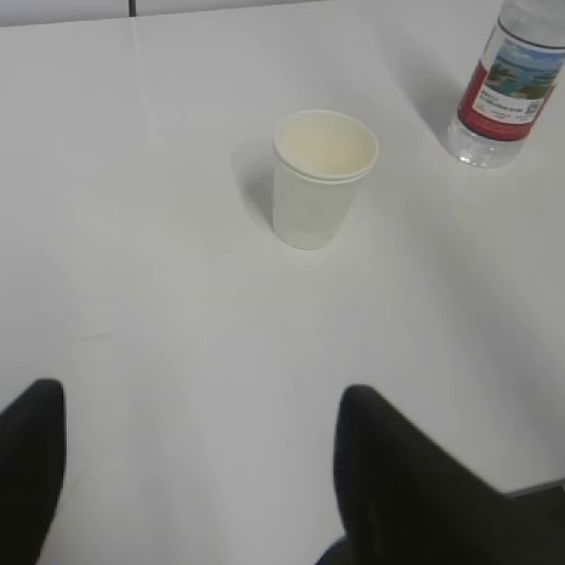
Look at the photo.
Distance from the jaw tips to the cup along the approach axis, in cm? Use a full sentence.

Moving straight along its axis, the tool tip reaches the level of the cup after 27.9 centimeters.

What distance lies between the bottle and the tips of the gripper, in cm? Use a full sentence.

From the end effector fingertips to the bottle it is 43.5 centimeters.

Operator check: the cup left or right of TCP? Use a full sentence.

With respect to the fingers, the cup is located on the right.

